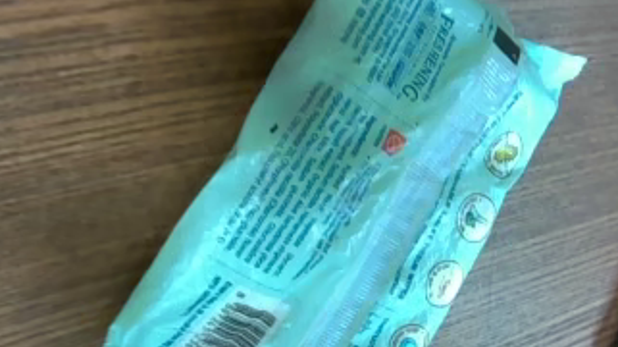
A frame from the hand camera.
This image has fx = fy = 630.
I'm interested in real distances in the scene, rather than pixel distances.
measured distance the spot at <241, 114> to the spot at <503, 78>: 6.0 cm
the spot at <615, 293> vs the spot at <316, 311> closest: The spot at <316, 311>
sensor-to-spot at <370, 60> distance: 13.1 cm
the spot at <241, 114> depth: 14.7 cm
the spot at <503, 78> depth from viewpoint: 14.4 cm
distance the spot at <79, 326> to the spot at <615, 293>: 20.0 cm
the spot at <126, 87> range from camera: 13.2 cm
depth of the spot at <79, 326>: 13.8 cm
